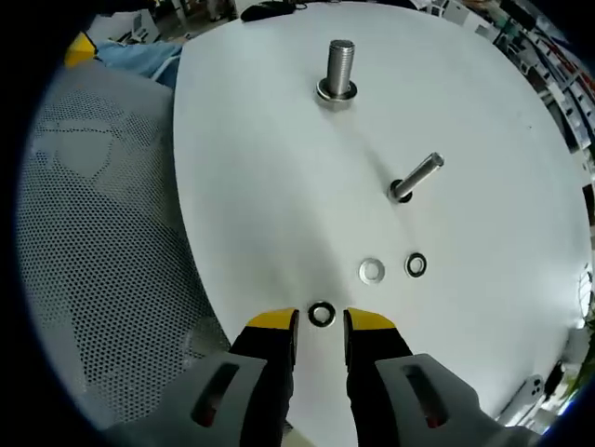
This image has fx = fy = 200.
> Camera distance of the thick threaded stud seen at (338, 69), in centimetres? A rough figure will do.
That's 12 centimetres.
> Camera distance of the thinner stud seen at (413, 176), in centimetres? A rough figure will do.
That's 11 centimetres.
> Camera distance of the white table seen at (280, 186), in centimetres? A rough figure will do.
That's 15 centimetres.
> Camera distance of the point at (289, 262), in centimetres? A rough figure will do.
That's 14 centimetres.
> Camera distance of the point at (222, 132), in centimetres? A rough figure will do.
That's 16 centimetres.
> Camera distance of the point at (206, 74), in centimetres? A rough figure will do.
That's 18 centimetres.
